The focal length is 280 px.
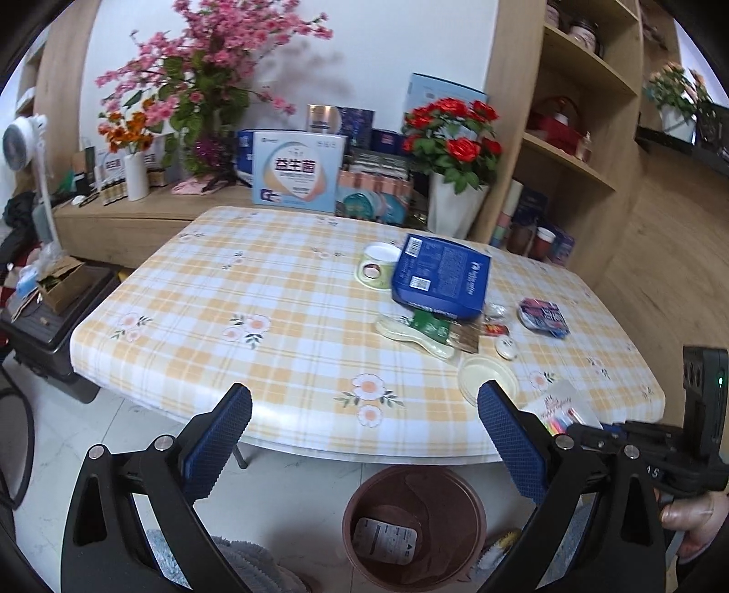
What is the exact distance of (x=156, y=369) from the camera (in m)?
0.270

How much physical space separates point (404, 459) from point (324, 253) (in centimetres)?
40.6

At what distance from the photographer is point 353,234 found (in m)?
0.642

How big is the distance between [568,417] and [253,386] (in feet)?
1.067

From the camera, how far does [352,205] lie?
73.0 cm

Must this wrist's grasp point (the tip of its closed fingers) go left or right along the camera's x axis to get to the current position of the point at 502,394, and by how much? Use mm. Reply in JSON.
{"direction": "right", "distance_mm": 53}

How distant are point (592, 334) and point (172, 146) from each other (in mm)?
1459

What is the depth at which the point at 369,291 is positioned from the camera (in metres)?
0.468

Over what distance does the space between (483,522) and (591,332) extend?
0.477m

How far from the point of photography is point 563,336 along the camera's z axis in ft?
1.446

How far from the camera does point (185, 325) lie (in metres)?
0.337

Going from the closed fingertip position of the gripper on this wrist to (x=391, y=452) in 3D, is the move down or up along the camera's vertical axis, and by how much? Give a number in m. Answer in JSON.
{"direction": "down", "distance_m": 0.125}

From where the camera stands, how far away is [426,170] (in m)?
0.670

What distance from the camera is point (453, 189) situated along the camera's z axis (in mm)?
679

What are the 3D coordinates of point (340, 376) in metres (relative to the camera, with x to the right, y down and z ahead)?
(-0.026, 0.086, 0.324)

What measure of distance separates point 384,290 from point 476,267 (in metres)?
0.161

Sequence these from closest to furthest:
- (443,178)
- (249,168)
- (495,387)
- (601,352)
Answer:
(495,387)
(601,352)
(443,178)
(249,168)

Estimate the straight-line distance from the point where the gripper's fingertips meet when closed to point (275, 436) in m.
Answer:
0.192

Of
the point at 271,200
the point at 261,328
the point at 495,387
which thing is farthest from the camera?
the point at 271,200

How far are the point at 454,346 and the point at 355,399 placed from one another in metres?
0.169

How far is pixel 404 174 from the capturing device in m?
0.784

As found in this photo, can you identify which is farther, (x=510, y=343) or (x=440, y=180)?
(x=440, y=180)

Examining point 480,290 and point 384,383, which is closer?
point 384,383

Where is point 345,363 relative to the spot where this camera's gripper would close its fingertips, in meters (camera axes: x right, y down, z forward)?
(-0.020, 0.040, 0.210)

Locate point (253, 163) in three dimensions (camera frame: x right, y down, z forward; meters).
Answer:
(-0.332, -0.424, 0.731)

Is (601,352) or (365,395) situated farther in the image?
(601,352)

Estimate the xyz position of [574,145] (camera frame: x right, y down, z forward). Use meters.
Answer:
(0.742, -0.552, 0.651)
